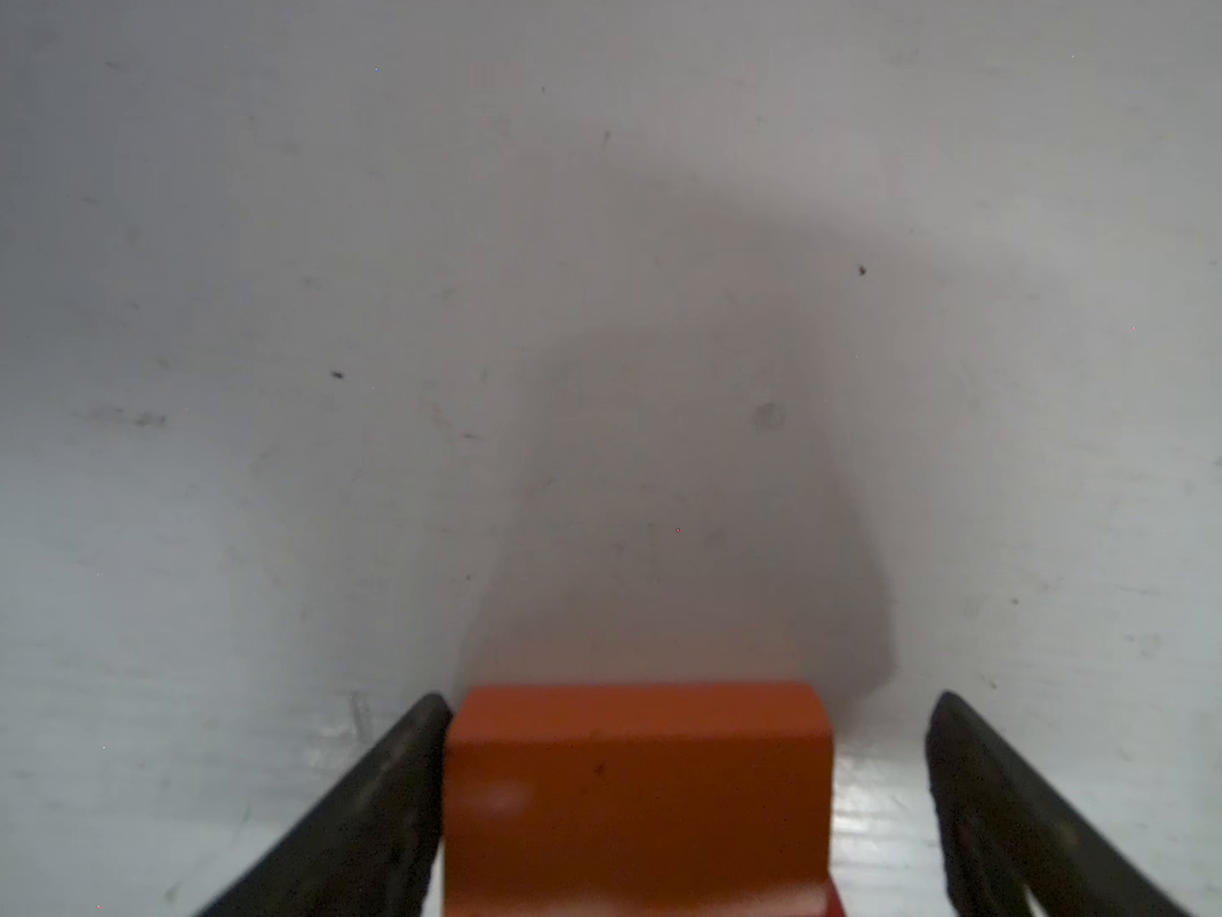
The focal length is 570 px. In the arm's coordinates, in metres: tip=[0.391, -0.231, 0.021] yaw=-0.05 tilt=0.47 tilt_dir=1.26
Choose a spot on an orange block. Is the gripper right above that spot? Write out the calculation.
Orange block: pixel (645, 802)
Spot straight below the gripper: (684, 720)
Error right in the picture ≈ -0.008 m
Error up in the picture ≈ -0.007 m
Picture right, in the arm's axes = (cos(yaw), sin(yaw)) = (cos(-0.05), sin(-0.05)) = (0.999, -0.050)
Picture up, in the arm's axes = (-sin(yaw), cos(yaw)) = (0.050, 0.999)
Move = error right · picture right + error up · picture up = -0.008 · (0.999, -0.050) + (-0.007) · (0.050, 0.999) = (-0.008, -0.007) m
New position = tip + move = (0.391, -0.231) + (-0.008, -0.007) = (0.383, -0.238) m
Distance to move = √((-0.008)² + (-0.007)²) = 0.011 m
Lined up (within 0.02 m)? 0.011 < 0.02, so yes
